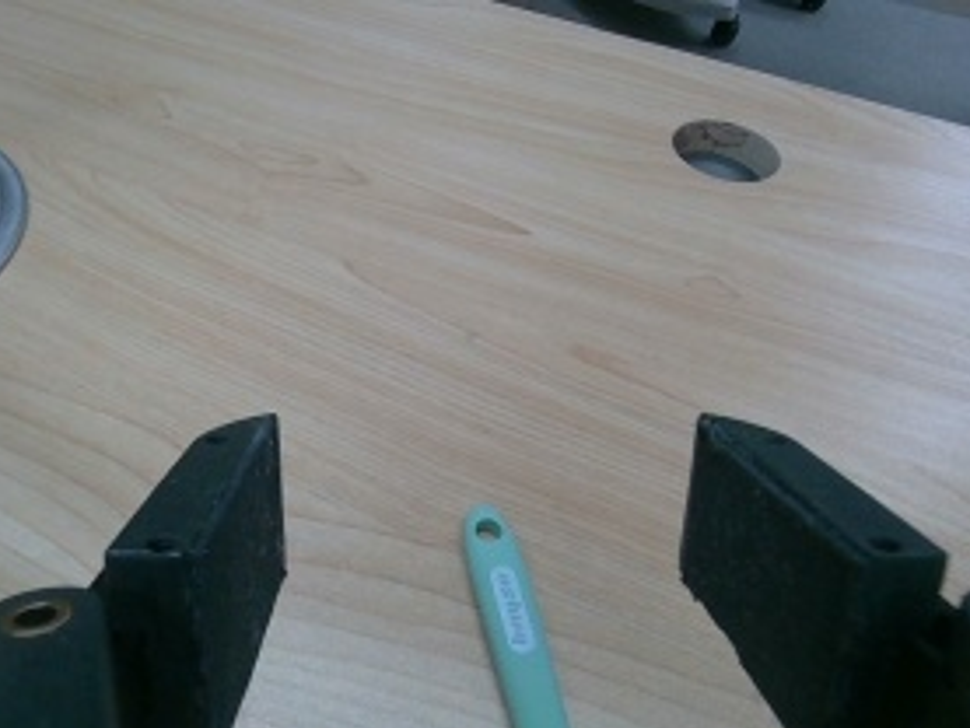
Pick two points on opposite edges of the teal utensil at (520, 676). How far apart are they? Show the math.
True size: about 1.4 cm
Opposite edges: (500, 682), (554, 667)
Size in pixels = sqrt((554 - 500)^2 + (682 - 667)^2) = 56 px
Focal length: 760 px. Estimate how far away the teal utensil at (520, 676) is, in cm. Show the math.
Distance = focal length * true size / size in pixels = 760 * 1.4 / 56 = 19.0 cm
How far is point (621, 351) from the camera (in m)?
0.267
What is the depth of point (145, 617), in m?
0.070
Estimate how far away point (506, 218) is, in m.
0.309
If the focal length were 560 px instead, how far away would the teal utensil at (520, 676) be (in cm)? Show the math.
Distance = focal length * true size / size in pixels = 560 * 1.4 / 56 = 14.0 cm
